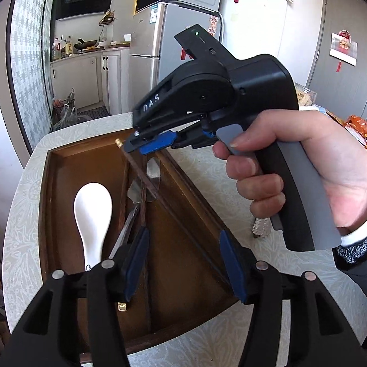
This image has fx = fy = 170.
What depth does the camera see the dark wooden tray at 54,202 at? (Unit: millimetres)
Depth: 171 millimetres.
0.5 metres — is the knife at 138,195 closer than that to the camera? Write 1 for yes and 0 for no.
1
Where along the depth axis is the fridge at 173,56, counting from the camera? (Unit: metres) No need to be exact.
About 0.71 metres from the camera.
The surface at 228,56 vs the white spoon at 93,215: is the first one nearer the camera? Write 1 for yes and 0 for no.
1
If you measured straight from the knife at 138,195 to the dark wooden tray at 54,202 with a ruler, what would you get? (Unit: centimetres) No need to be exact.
My estimate is 11 centimetres.
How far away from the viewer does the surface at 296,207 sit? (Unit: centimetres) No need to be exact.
About 10 centimetres from the camera.
